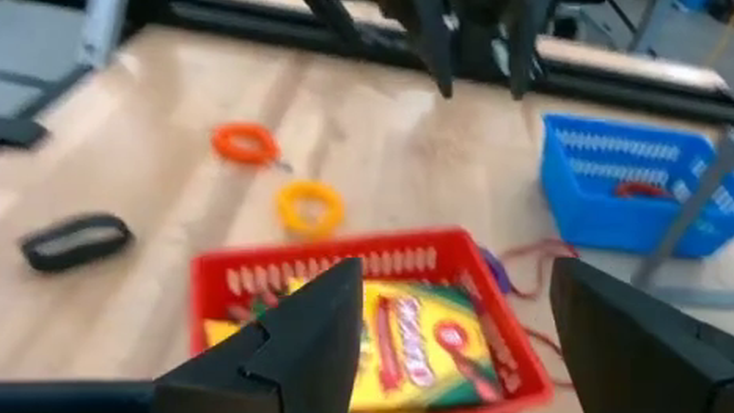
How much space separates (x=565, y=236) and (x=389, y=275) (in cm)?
16.2

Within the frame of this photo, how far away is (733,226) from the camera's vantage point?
1.148 ft

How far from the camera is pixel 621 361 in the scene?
0.246ft

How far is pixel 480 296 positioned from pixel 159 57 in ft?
1.362

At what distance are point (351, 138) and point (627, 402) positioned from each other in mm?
397

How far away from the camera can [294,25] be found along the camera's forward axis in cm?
58.7

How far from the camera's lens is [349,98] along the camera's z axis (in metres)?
0.508

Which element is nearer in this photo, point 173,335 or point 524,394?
point 524,394

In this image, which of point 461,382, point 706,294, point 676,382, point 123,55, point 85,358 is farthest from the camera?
point 123,55

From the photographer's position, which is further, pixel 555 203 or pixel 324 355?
pixel 555 203

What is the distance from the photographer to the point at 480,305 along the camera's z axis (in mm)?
273

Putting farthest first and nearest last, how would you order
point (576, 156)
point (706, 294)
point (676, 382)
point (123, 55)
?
point (123, 55) → point (576, 156) → point (706, 294) → point (676, 382)

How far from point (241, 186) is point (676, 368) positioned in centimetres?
35.7

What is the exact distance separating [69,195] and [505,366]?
30.7cm

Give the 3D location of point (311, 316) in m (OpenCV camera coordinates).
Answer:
(-0.008, 0.016, 0.077)

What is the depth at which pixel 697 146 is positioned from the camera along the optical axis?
1.383ft

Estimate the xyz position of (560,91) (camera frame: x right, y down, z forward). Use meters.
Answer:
(0.221, -0.131, 0.562)

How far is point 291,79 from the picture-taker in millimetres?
524

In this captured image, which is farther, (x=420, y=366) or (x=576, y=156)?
(x=576, y=156)

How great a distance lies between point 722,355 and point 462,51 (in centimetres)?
53.2

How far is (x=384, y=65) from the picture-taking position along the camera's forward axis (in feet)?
1.876

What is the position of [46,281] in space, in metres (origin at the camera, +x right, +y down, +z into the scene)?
(-0.184, 0.043, 0.308)

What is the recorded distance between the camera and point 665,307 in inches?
3.03
